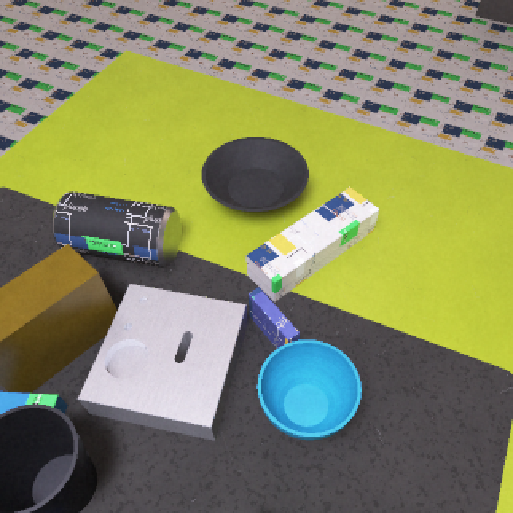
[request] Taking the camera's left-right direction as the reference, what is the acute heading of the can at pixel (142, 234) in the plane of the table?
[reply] 12 deg.
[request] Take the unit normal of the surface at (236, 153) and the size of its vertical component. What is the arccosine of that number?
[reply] 44 deg.
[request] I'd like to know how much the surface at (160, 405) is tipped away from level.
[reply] 0 deg.
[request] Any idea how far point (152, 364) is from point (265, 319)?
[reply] 11.4 cm.
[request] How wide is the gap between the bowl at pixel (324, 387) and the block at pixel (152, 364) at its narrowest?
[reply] 3.1 cm.
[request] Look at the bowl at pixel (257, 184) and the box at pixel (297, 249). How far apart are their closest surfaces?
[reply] 3.0 cm.
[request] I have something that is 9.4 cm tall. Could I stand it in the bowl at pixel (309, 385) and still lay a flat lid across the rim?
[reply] No.
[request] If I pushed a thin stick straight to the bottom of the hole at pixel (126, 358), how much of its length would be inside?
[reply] 1.2 cm.
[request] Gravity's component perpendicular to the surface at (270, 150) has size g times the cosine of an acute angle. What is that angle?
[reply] 43 deg.
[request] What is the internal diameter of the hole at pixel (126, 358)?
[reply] 4.0 cm.
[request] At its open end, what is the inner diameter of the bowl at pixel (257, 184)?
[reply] 12.0 cm.
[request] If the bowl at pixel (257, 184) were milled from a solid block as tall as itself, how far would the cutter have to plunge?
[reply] 2.4 cm.
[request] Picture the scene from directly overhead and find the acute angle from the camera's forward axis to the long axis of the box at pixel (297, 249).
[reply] 52 deg.
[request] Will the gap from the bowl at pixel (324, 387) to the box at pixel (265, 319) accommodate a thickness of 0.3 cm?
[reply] Yes.
